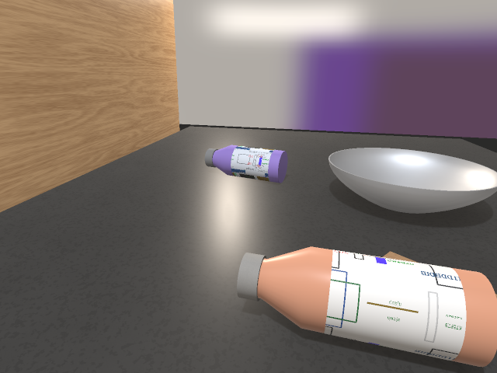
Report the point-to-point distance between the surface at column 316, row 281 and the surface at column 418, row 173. 366 mm.
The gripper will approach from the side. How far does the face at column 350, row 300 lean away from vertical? 28°.
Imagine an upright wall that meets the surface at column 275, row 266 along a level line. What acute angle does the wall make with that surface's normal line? 34°.
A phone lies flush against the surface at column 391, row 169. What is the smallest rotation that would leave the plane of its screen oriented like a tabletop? 38°.
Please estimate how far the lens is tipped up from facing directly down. 71°.
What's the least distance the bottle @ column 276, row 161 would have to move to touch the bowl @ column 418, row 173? 67 mm.
